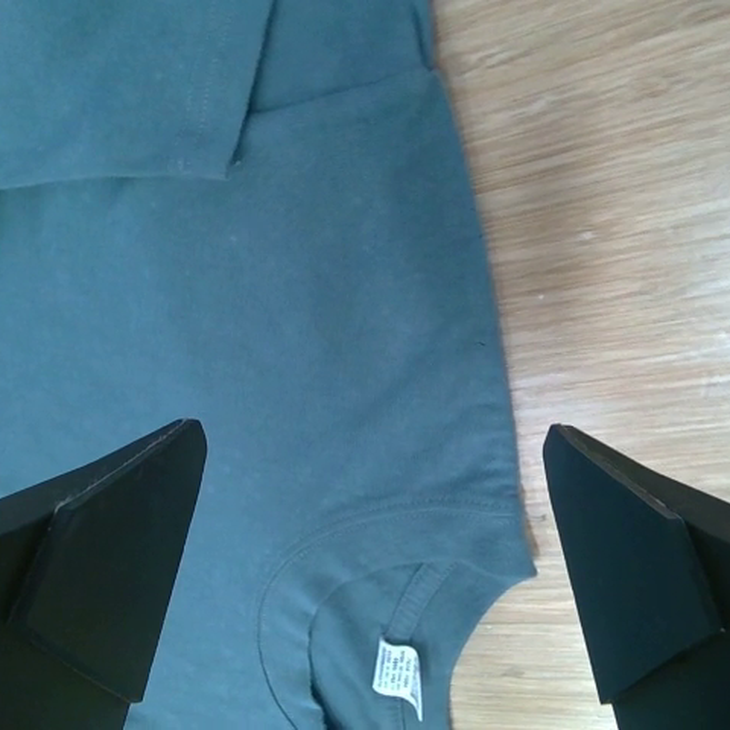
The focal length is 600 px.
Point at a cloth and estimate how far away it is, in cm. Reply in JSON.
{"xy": [198, 212], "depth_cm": 22.0}
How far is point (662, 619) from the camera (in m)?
0.09
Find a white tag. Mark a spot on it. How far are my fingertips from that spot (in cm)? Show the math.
Where the fingertips would meet: at (369, 436), depth ≈ 14.9 cm
White tag: at (397, 677), depth ≈ 26.2 cm
Ahead = object depth - fingertip depth = 26.2 - 14.9 = 11.3 cm
Right of the fingertips ≈ 1.0 cm
Down from the fingertips ≈ 12.1 cm
Total distance = sqrt(ahead^2 + right^2 + down^2) = sqrt(11.3^2 + 1.0^2 + 12.1^2) = 16.6 cm
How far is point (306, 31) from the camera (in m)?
0.19
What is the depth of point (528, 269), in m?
0.19
